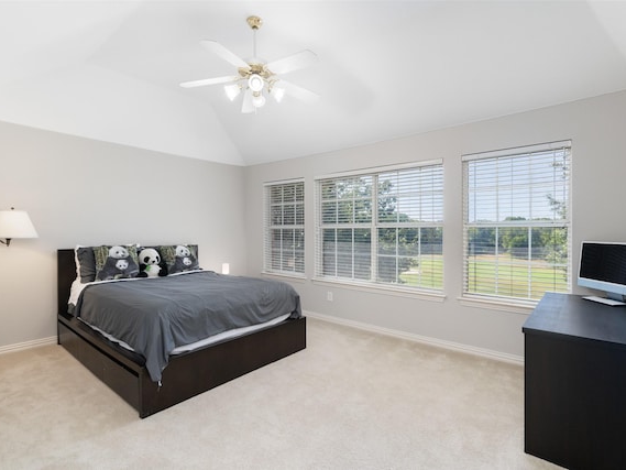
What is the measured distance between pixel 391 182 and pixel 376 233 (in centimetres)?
68

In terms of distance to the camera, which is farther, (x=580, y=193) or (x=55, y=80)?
(x=55, y=80)

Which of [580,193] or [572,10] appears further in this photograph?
[580,193]

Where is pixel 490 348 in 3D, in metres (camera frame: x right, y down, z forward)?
(1.77, 1.13, 3.40)

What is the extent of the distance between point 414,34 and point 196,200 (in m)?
3.70

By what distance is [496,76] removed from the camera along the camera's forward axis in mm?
2954

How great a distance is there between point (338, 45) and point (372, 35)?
32 centimetres

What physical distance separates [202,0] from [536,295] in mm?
3889

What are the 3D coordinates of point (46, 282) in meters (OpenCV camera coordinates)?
(-2.98, 0.53, 3.67)

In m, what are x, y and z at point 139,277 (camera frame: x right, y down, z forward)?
(-2.07, 0.51, 3.93)

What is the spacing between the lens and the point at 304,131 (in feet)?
14.7

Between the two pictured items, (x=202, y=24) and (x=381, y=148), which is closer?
(x=202, y=24)

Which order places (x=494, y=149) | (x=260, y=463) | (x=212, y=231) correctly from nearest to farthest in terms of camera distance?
(x=260, y=463) < (x=494, y=149) < (x=212, y=231)

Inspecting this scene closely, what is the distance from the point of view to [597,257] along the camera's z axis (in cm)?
265

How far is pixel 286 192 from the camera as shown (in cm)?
535

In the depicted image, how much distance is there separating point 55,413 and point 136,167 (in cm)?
310

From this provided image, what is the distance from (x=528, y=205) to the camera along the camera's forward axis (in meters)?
3.26

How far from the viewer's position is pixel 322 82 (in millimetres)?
3554

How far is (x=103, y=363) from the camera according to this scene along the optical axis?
269 centimetres

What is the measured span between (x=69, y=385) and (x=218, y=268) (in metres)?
2.85

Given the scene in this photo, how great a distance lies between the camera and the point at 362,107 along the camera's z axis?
12.4 feet

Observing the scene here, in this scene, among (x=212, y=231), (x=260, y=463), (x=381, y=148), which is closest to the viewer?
(x=260, y=463)

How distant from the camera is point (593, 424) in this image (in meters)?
1.76
